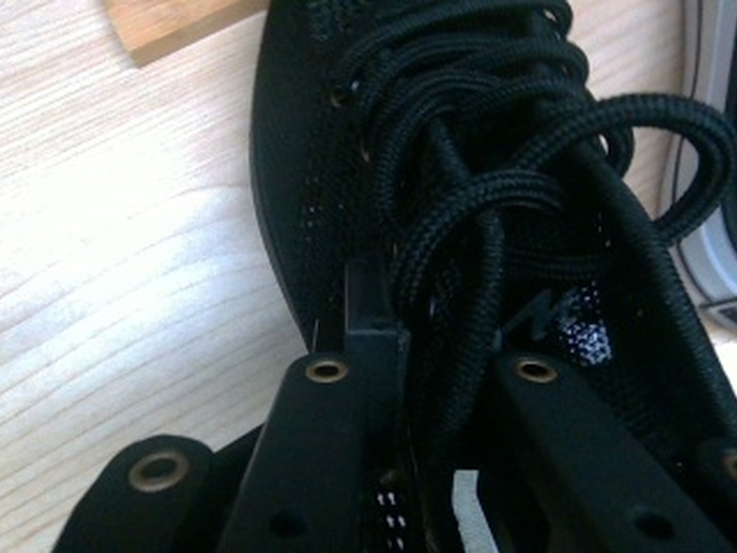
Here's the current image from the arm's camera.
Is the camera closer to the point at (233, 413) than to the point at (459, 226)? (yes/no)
no
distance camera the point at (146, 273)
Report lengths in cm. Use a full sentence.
Seen from the camera, the point at (146, 273) lies at a depth of 17.3 centimetres.
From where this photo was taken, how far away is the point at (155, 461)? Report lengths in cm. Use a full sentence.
The distance from the camera to the point at (155, 461) is 6.0 centimetres.
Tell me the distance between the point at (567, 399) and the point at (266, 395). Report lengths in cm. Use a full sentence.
Between the point at (567, 399) and the point at (266, 395), the distance is 11.7 centimetres.
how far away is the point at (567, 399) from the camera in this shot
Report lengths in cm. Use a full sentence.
The estimated depth of the point at (567, 399) from the camera is 6.8 centimetres.
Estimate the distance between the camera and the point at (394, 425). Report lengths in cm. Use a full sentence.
The point at (394, 425) is at a depth of 8.3 centimetres.
